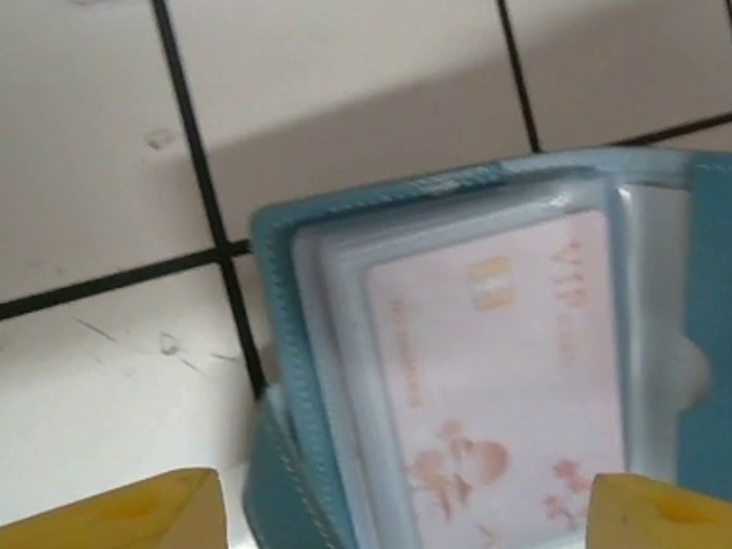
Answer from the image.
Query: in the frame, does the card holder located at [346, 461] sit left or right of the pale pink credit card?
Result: left
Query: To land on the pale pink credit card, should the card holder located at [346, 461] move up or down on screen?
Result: up
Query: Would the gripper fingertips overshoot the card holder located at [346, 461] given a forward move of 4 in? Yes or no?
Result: yes
